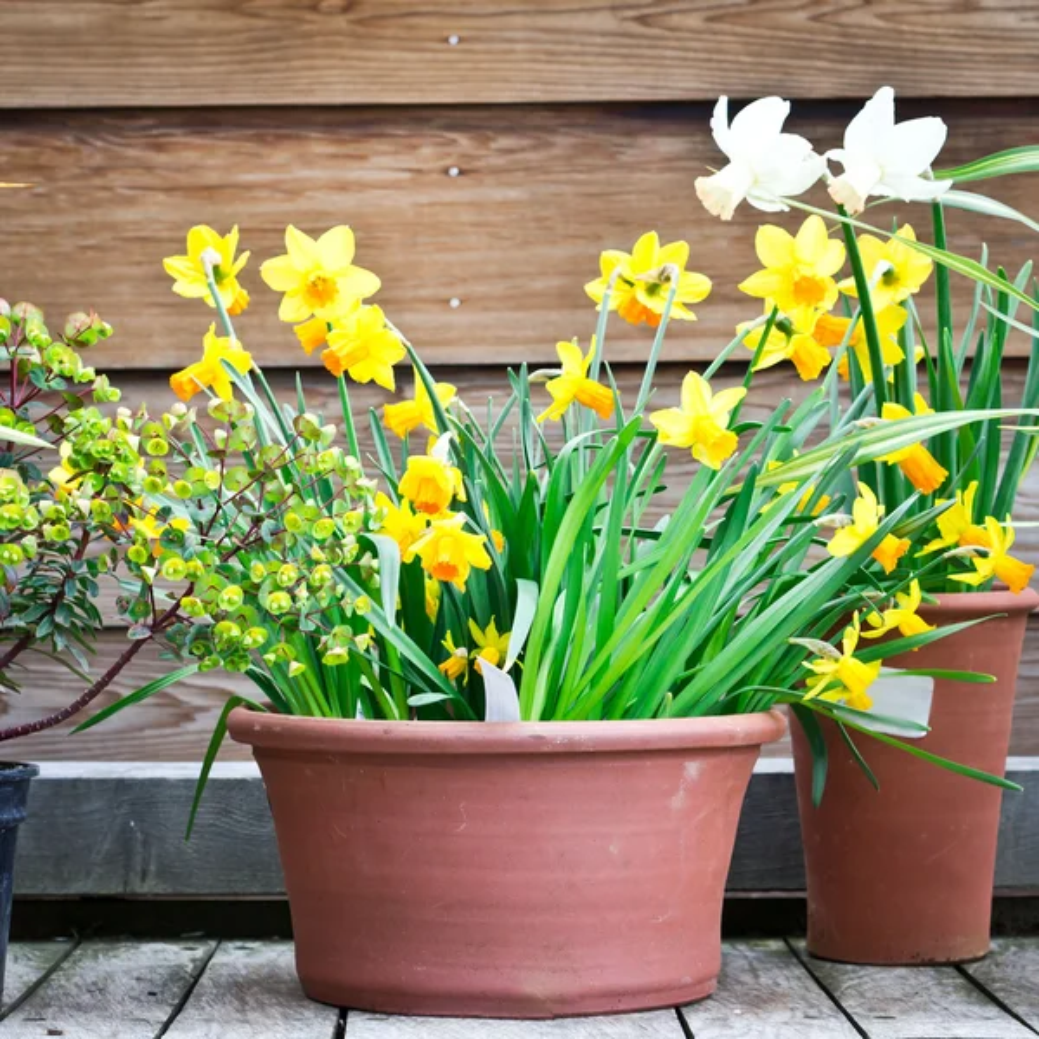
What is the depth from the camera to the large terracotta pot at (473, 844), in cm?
192.7
